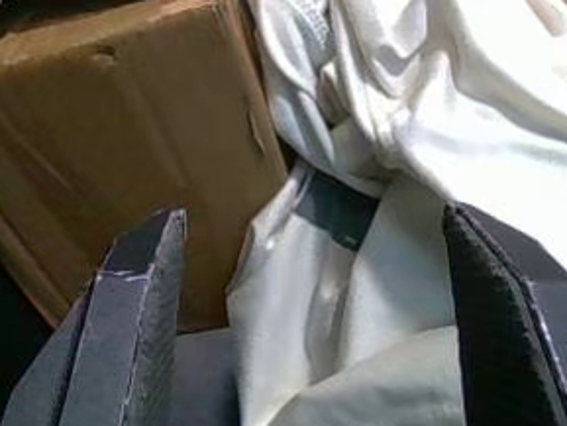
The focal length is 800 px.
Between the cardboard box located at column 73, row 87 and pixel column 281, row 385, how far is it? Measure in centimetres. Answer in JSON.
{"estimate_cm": 11.3}
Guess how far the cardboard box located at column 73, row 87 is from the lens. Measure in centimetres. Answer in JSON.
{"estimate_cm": 22.0}
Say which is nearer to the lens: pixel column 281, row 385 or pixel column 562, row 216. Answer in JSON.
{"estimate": "pixel column 562, row 216"}
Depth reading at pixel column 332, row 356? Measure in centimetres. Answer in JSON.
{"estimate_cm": 25.5}
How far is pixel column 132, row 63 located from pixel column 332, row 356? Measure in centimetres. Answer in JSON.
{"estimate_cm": 11.0}
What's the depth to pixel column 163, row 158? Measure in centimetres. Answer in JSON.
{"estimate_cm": 24.2}
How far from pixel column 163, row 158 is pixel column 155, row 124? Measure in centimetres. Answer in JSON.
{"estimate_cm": 1.3}
